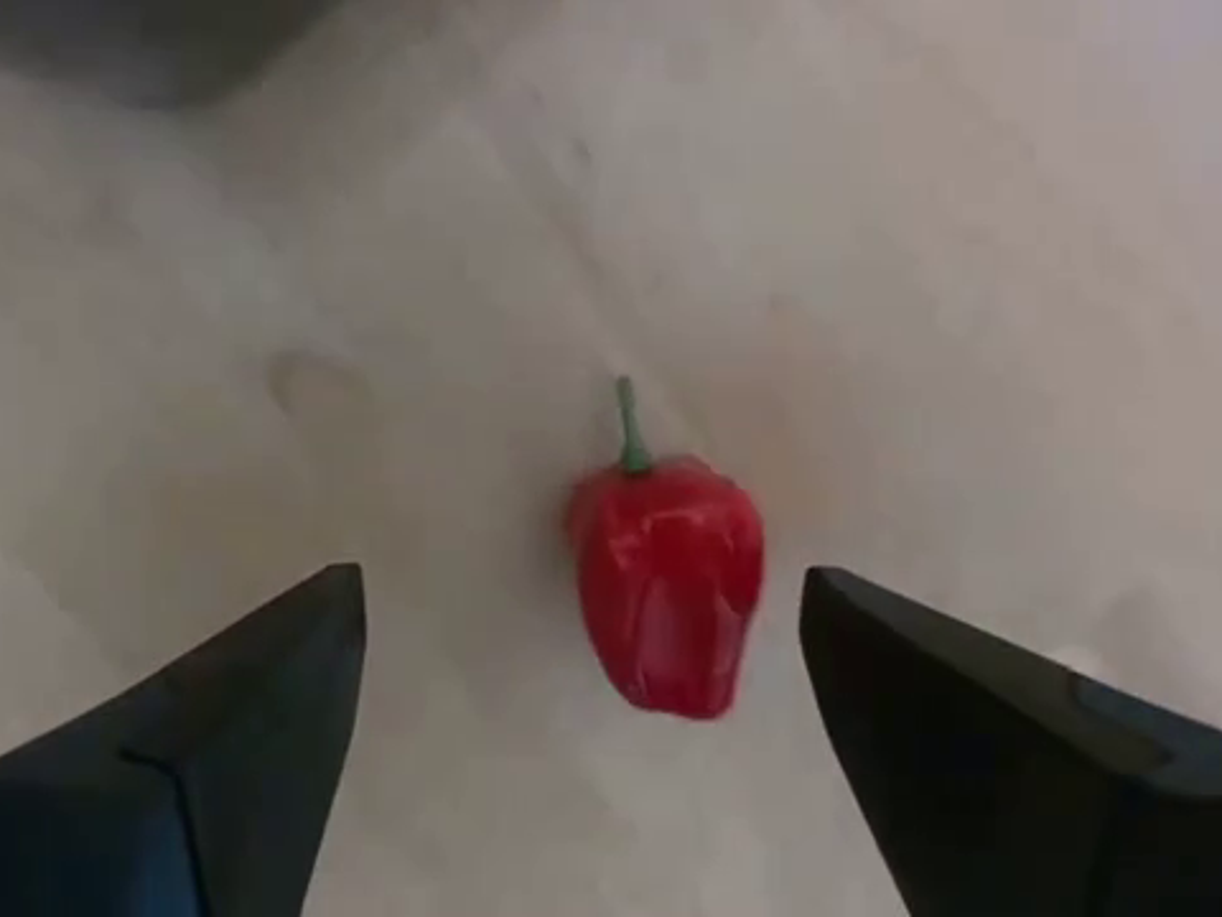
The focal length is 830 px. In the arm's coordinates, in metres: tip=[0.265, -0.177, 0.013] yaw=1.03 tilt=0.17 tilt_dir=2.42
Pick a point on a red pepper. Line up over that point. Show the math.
Red pepper: pixel (663, 523)
Going straight down, the gripper lands at: (582, 584)
Error right in the image ≈ 0.010 m
Error up in the image ≈ 0.010 m
Image right, in the arm's axes = (cos(yaw), sin(yaw)) = (cos(1.03), sin(1.03)) = (0.515, 0.857)
Image up, in the arm's axes = (-sin(yaw), cos(yaw)) = (-0.857, 0.515)
Move = error right × image right + error up × image up = 0.010 × (0.515, 0.857) + 0.010 × (-0.857, 0.515) = (-0.003, 0.014) m
New position = tip + move = (0.265, -0.177) + (-0.003, 0.014) = (0.262, -0.163) m
Length of the move = √((-0.003)² + 0.014²) = 0.014 m
Lined up before the move (within 0.02 m)? 0.014 < 0.02, so yes
